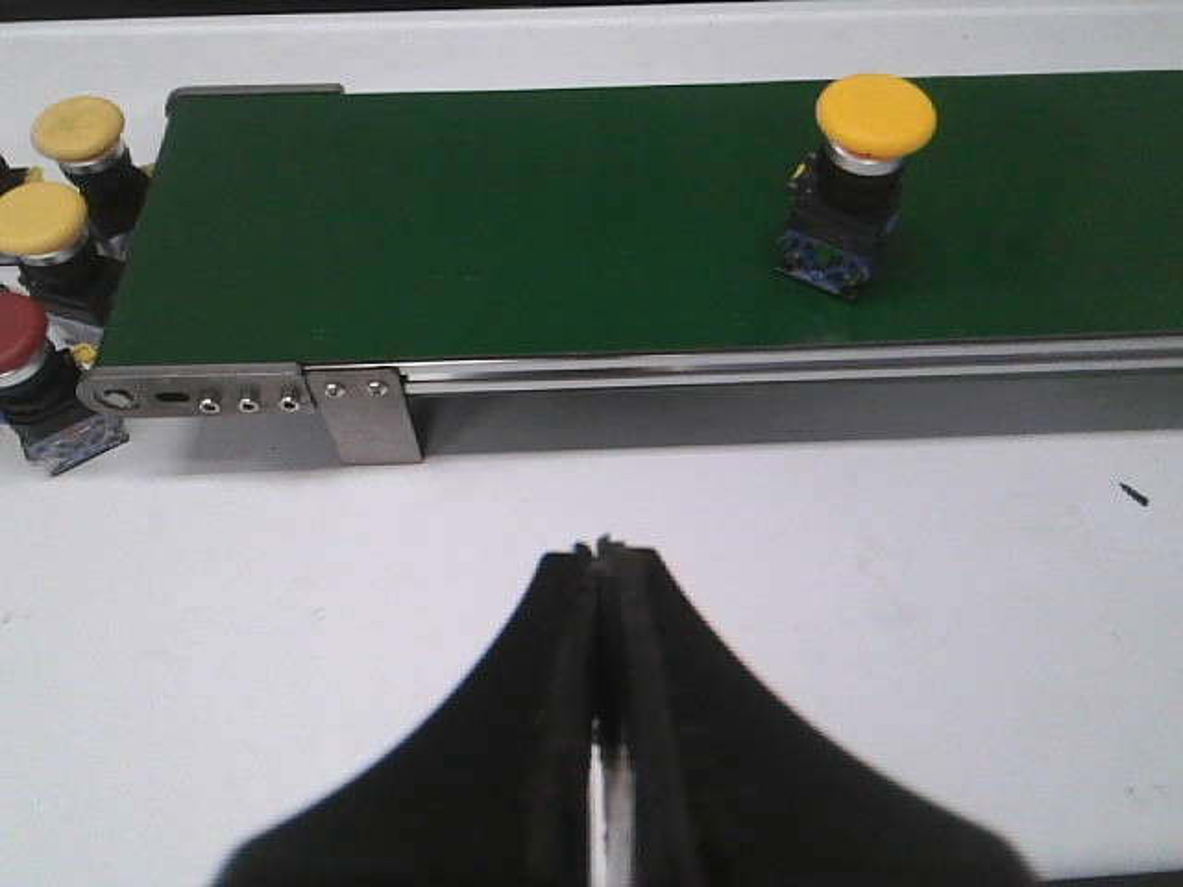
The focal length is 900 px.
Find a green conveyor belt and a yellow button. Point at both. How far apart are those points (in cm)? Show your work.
Green conveyor belt: pixel (420, 226), depth ≈ 36.7 cm
Yellow button: pixel (877, 115), depth ≈ 30.8 cm
Gap in the image plane ≈ 16.7 cm
Depth gap = 36.7 − 30.8 = 5.9 cm
Total distance = √(gap in the image plane² + depth gap²) = √(16.7² + 5.9²) = 17.7 cm
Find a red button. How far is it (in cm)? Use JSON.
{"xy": [23, 318], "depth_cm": 33.2}
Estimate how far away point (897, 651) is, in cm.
34.5
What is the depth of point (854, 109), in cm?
30.9
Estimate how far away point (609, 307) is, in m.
0.34
